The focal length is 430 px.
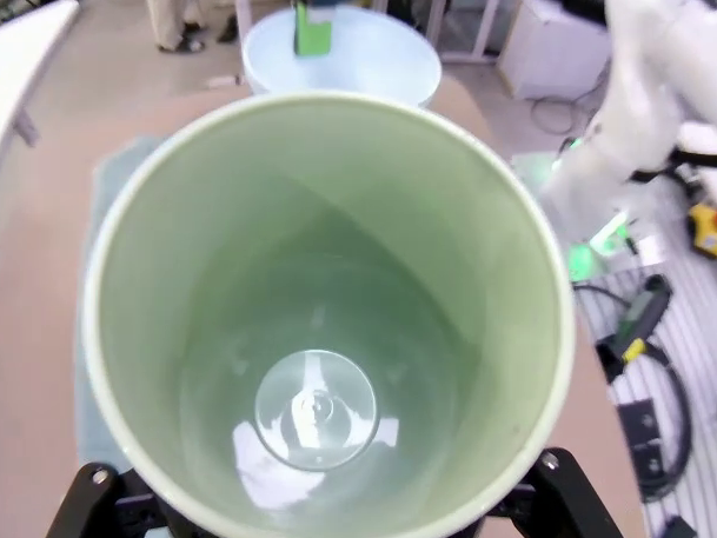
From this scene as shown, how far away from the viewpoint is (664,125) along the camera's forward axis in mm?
404

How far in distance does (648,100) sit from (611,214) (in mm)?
179

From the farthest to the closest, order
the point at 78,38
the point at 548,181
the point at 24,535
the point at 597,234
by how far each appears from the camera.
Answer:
the point at 78,38 > the point at 548,181 > the point at 597,234 > the point at 24,535

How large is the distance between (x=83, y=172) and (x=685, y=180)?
1.036 metres

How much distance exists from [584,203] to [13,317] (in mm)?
713

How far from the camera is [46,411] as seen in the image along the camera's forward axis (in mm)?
288

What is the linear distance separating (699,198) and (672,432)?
0.486 m

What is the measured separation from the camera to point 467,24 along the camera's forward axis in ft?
7.788

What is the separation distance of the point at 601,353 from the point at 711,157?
28.3cm

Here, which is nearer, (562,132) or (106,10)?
(562,132)

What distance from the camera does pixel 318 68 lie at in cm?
26.0

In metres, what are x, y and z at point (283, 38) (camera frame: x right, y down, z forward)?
(-0.048, -0.148, 0.244)

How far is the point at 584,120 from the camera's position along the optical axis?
1.977 metres

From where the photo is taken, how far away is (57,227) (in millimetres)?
381

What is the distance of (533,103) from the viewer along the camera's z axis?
1993 mm

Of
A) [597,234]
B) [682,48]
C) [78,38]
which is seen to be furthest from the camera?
[78,38]

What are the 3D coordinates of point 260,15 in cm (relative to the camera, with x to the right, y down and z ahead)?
(-57.4, -150.7, 219.0)

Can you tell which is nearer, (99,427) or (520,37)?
(99,427)

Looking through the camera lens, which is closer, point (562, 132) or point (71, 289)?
point (71, 289)

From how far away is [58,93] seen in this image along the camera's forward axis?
1.862 meters

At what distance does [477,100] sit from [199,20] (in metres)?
1.760

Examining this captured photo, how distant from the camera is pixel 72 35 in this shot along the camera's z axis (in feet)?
7.184

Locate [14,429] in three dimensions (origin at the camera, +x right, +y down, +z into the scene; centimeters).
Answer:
(-30.7, 14.2, 27.3)
